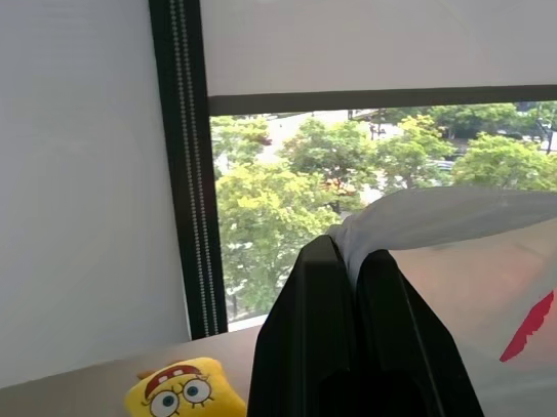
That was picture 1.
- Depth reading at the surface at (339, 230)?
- Depth: 93 mm.
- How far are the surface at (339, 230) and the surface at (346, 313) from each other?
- Just about 29 mm.
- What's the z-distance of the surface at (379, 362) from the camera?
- I'd say 61 mm.
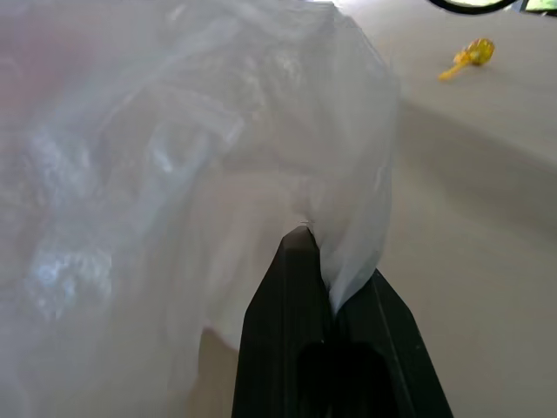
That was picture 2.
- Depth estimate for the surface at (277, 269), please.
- Somewhere near 67 mm.
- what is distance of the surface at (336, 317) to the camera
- Depth: 62 mm.
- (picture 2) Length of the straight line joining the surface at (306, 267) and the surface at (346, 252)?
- Straight line: 8 mm.
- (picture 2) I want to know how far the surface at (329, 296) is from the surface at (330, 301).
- It's about 1 mm.
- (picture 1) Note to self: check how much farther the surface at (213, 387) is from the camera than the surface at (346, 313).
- The surface at (213, 387) sits 192 mm further back.
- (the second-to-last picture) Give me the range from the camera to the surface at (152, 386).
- I'd say 259 mm.
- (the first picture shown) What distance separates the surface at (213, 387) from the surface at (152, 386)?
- Best guess: 38 mm.
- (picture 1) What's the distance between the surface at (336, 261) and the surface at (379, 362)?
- They're about 23 mm apart.
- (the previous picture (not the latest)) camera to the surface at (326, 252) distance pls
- Somewhere near 82 mm.
